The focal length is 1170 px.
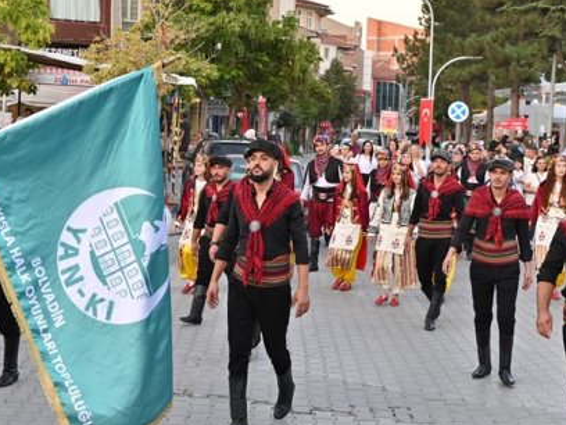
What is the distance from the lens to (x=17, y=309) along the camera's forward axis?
4.57 metres

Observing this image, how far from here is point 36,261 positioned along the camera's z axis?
15.1ft

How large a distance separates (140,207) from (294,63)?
36231 mm

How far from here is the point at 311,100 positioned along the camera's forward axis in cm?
6543

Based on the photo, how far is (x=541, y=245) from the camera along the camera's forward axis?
1386 centimetres

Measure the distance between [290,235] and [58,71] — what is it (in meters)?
25.5

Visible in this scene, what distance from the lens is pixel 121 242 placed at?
479 centimetres

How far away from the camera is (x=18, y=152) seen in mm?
4654

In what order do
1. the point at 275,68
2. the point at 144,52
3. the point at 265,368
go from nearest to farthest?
the point at 265,368 → the point at 144,52 → the point at 275,68

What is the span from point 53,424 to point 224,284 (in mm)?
7186

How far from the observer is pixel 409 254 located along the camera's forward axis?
13.6m

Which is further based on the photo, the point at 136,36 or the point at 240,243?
the point at 136,36

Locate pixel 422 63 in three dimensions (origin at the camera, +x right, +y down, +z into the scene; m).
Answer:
(8.76, -9.37, 73.57)

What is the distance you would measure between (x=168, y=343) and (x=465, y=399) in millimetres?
4418

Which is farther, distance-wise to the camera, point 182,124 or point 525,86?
point 525,86

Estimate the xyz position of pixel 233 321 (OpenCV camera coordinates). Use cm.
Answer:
(-32, 72, 771)

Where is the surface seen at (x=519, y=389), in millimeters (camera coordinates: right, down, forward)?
(1877, 1404, 9360)

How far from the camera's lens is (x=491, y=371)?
9.90 meters

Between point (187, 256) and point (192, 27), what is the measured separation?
2102 cm

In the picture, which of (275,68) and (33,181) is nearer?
(33,181)

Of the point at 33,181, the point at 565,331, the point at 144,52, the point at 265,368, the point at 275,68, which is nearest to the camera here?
the point at 33,181

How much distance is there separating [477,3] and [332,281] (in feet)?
149

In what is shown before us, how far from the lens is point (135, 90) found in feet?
16.4
